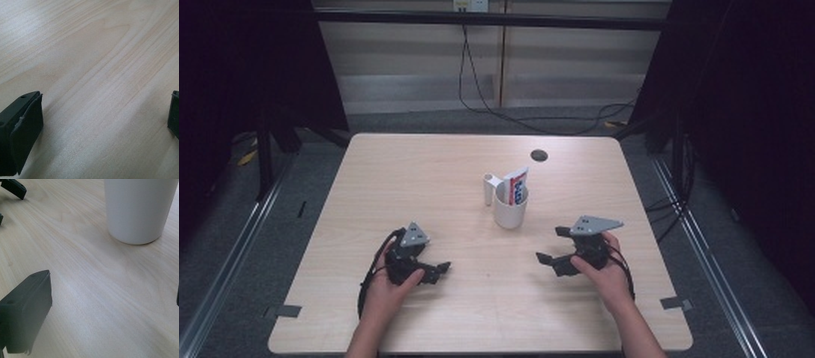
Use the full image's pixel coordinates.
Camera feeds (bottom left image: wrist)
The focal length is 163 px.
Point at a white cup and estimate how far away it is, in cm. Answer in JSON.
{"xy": [139, 209], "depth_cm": 15.4}
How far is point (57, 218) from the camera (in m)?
0.24
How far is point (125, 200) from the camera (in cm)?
15.2
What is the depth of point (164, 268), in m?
0.17
